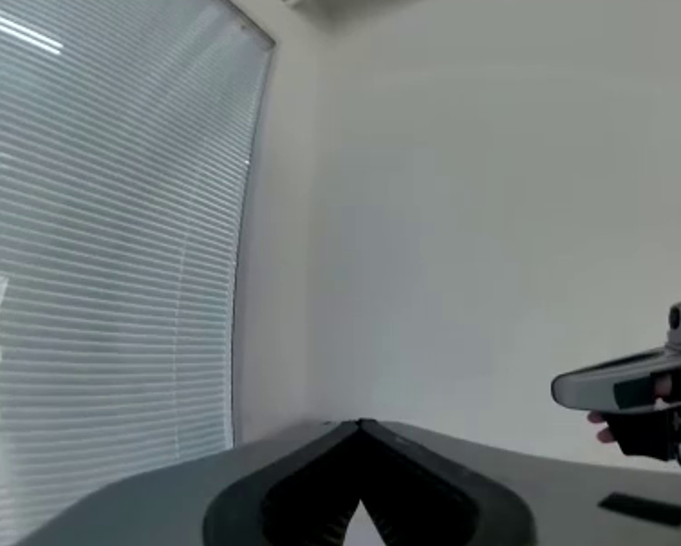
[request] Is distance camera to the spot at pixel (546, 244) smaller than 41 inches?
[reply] Yes.
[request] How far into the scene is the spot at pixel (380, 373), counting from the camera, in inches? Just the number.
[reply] 30.3
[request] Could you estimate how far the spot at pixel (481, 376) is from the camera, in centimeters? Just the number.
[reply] 61.7
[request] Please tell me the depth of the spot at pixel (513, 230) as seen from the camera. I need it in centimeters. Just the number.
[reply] 65.5
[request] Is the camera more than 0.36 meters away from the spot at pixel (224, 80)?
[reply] Yes.
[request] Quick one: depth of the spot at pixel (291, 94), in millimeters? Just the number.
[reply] 1081
